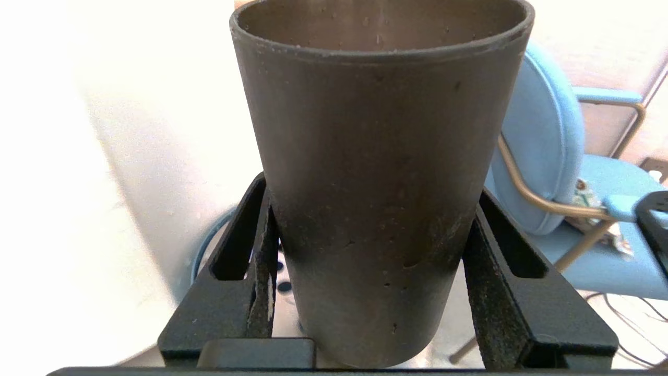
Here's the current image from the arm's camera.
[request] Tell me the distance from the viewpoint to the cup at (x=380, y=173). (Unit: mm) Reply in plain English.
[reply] The depth is 83 mm.
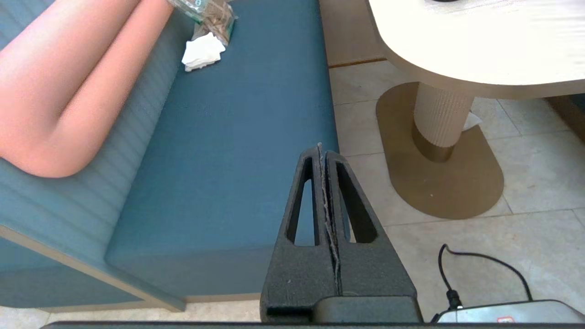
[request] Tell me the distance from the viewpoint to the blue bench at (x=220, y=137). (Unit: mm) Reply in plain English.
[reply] The depth is 749 mm.
